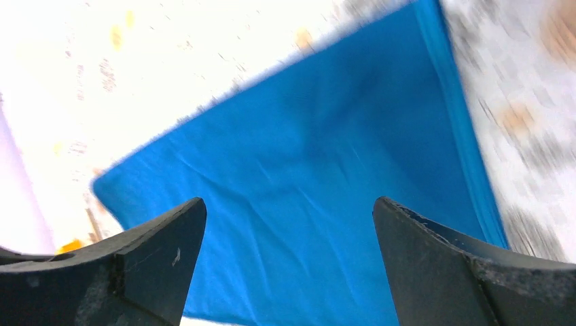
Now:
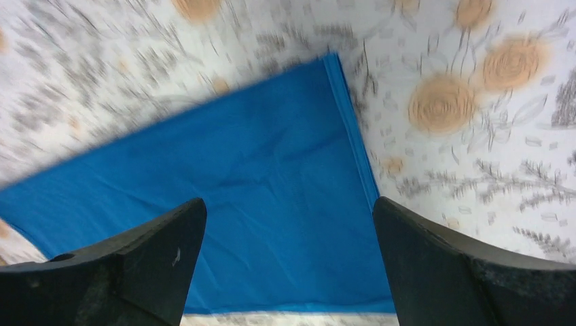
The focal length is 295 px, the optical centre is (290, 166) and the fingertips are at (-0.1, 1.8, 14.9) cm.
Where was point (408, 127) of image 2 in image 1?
[542, 56]
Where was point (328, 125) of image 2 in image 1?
[418, 80]
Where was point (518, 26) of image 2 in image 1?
out of view
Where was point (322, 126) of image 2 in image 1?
[411, 82]
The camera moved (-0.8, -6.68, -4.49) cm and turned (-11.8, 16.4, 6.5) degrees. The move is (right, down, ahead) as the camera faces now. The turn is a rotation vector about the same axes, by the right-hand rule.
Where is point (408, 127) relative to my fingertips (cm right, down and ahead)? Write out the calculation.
Match in image 1: (542, 56)
Lens distortion: small
Corrected for the turn = (542, 56) rotated by (11.8, -16.4, -6.5) degrees = (424, -15)
Disparity in y = -15 − 127 = -142 px
Pixels from centre = -15 − 166 = -181 px
Depth = (focal length × move down − pixels from centre × move ahead) / disparity = (295 × (-6.68) − (-181) × (-4.49)) / (-142) = (-1970.6 − 812.69) / (-142) = -2783.29 / (-142) = 19.6 cm
Right of the camera = (x − centre x) × depth / focal length = (408 − 290) × 19.6 / 295 = 7.8 cm
Down from the camera = (y − centre y) × depth / focal length = (127 − 166) × 19.6 / 295 = -2.6 cm
Offset = (right, down, depth) − fingertips = (7.8, -2.6, 19.6) − (-0.1, 1.8, 14.9) = (7.9, -4.4, 4.7) cm
If I closed now, would that point be between the fingertips? no
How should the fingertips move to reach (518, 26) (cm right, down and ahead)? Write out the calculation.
Match in image 1: out of view, so can't triangulate
Estimated depth ≈ 15.9 cm
Right of the camera ≈ 12.5 cm
Down from the camera ≈ -7.6 cm
Offset = (right, down, depth) − fingertips = (12.5, -7.6, 15.9) − (-0.1, 1.8, 14.9) = (12.6, -9.4, 1.0) cm
If I closed now, would that point be between the fingertips? no
